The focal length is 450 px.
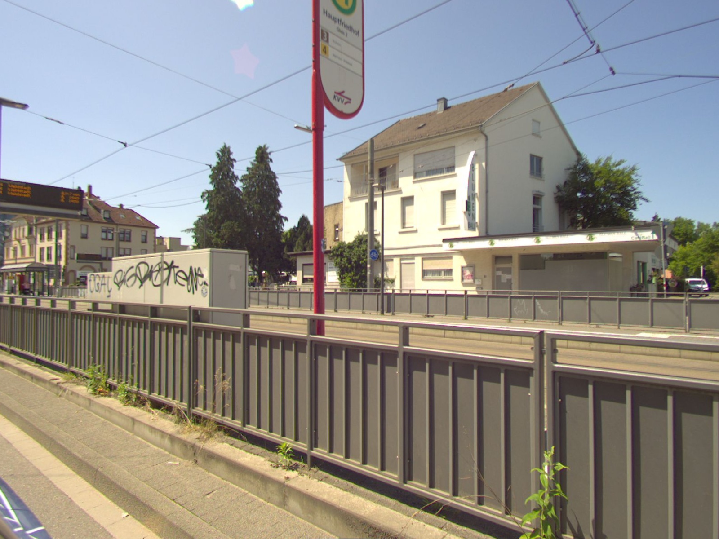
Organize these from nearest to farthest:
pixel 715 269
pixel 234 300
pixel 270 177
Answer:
1. pixel 234 300
2. pixel 270 177
3. pixel 715 269

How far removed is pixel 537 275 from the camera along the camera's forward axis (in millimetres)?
23677

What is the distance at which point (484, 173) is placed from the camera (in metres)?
25.7

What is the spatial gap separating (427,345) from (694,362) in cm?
503

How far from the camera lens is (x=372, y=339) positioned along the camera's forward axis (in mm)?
11616

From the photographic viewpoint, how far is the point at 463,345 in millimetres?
10397

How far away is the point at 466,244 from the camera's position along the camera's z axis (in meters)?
23.9

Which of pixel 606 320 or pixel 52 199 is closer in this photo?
pixel 52 199

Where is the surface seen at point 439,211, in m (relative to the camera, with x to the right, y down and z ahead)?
(4.87, -3.46, 27.47)

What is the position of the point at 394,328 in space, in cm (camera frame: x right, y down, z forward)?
(98, 163, 1269)

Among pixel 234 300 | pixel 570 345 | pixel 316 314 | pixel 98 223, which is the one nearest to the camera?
pixel 234 300

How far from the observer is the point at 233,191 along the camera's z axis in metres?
48.7

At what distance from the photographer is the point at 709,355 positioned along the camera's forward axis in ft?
27.0

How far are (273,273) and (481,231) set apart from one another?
28860mm

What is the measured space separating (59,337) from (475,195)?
2338 centimetres

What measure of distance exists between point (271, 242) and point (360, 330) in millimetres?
38371

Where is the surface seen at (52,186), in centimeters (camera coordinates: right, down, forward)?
(-671, -177, 970)

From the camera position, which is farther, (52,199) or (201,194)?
(201,194)

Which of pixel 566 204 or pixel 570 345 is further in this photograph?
pixel 566 204

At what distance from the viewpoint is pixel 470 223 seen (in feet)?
82.4

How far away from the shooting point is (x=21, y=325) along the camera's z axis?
22.4 ft

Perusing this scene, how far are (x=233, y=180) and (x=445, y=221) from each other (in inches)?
1165

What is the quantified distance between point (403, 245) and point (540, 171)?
1186 cm
